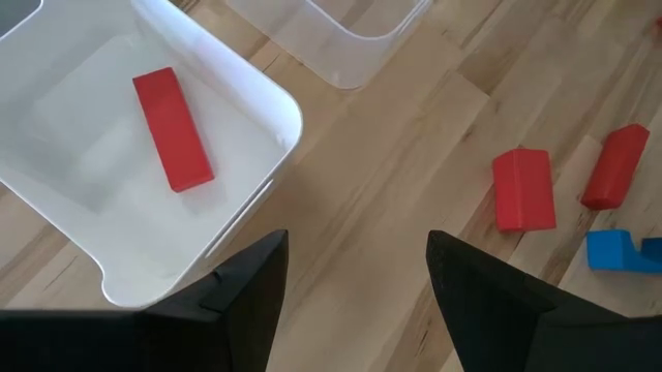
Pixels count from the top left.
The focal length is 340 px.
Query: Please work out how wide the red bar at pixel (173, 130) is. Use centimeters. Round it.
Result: For the red bar at pixel (173, 130), the width is 3 cm.
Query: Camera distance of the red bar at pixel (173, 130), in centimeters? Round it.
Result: The red bar at pixel (173, 130) lies at roughly 24 cm from the camera.
